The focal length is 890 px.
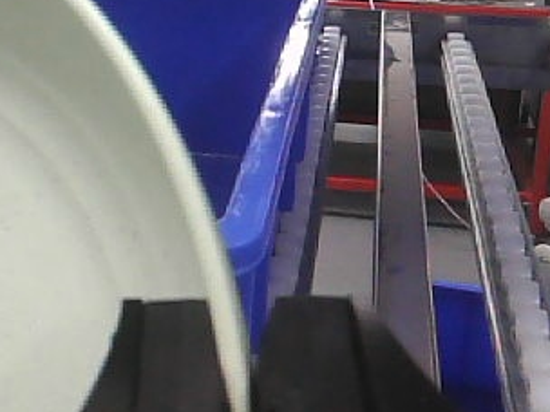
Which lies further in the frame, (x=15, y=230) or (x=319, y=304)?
(x=15, y=230)

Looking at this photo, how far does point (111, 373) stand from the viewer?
0.348ft

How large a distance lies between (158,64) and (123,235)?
669mm

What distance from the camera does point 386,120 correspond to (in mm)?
883

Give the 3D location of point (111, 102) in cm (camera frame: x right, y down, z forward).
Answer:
(-2.8, -1.8, 15.0)

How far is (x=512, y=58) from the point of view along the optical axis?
1254 millimetres

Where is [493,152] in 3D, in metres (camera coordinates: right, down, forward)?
(0.215, -0.053, 0.889)

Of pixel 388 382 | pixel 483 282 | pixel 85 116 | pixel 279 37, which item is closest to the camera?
pixel 388 382

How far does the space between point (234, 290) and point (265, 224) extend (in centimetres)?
25.7

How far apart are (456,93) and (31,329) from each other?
949mm

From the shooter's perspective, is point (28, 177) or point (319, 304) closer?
point (319, 304)

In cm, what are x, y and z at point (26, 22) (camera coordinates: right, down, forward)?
(-4.4, -3.3, 15.6)

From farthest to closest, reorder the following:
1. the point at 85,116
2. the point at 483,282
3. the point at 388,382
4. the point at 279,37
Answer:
1. the point at 279,37
2. the point at 483,282
3. the point at 85,116
4. the point at 388,382

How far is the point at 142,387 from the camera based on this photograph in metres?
0.10

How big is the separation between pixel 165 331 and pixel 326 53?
109.2 cm

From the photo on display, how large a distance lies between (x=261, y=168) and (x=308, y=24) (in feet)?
0.83

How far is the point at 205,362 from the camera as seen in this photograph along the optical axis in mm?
107

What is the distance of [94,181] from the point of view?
0.16 m

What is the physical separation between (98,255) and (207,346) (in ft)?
0.20

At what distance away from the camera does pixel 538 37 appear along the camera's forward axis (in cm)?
124.9

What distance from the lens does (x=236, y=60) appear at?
80.1 centimetres

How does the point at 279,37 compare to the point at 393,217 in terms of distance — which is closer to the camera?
the point at 393,217

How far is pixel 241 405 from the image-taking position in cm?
10.2
